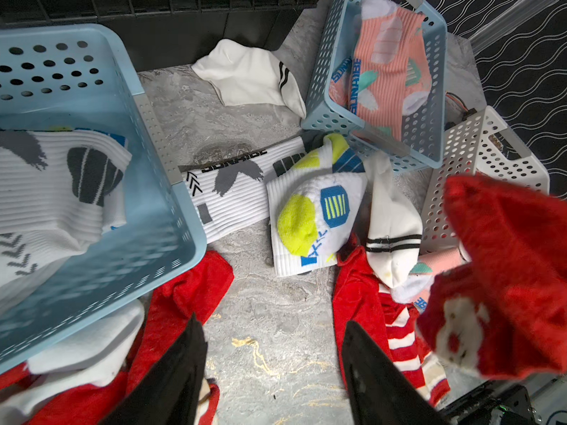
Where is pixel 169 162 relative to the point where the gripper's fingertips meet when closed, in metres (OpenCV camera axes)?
(-0.094, -0.086, 0.099)

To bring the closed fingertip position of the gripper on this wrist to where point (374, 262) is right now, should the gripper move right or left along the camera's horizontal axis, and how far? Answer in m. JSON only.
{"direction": "right", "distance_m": 0.120}

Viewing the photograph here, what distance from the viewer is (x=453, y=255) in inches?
12.66

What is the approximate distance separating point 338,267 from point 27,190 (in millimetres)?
340

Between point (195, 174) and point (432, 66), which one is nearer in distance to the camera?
point (195, 174)

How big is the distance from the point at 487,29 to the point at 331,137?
2.197 feet

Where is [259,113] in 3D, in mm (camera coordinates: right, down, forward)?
(-35, -136, 338)

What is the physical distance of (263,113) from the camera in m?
0.341

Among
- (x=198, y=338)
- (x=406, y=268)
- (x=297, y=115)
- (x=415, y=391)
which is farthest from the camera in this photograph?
(x=297, y=115)

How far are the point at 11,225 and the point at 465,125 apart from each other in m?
0.649

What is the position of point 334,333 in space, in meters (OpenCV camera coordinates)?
(0.069, 0.153, 0.335)

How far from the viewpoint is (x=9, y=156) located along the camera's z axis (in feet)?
0.555

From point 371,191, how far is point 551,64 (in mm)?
620

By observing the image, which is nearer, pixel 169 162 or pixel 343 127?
pixel 169 162

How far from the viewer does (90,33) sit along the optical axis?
0.186 meters

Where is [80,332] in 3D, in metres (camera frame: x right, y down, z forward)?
(-0.164, 0.090, 0.190)

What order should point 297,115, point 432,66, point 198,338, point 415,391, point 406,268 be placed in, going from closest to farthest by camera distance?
point 415,391 < point 198,338 < point 406,268 < point 297,115 < point 432,66

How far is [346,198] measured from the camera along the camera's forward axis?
29.5cm

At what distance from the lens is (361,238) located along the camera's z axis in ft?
1.084

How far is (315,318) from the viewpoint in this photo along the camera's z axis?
0.326m

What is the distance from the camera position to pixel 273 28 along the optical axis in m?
0.301

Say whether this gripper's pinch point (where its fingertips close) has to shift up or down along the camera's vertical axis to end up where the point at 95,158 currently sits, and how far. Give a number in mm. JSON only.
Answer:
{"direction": "up", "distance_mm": 87}

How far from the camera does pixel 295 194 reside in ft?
0.922

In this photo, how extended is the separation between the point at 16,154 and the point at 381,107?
1.359 ft

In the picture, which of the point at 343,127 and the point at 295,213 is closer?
the point at 295,213

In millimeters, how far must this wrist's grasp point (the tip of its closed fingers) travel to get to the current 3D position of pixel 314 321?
248

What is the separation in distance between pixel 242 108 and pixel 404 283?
12.23 inches
